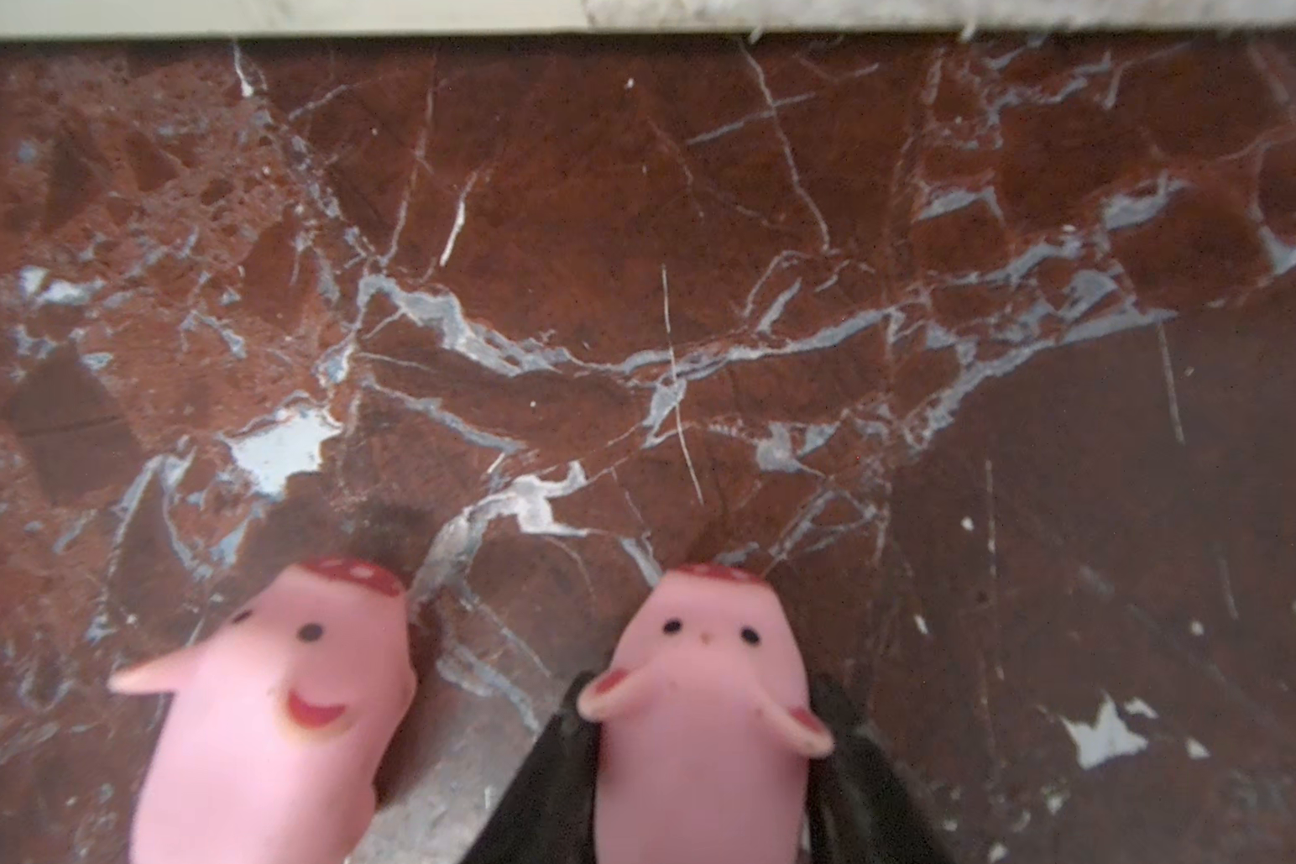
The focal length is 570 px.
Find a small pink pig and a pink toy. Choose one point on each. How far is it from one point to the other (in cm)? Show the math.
Small pink pig: at (715, 735), depth ≈ 7.7 cm
Pink toy: at (295, 689), depth ≈ 8.4 cm
Offset in the image plane ≈ 6.2 cm
Depth offset = 8.4 − 7.7 = 0.7 cm
Distance = √(offset in the image plane² + depth offset²) = √(6.2² + 0.7²) = 6.2 cm
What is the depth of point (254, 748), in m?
0.08
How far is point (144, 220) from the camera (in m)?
0.12
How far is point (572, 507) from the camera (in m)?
0.11
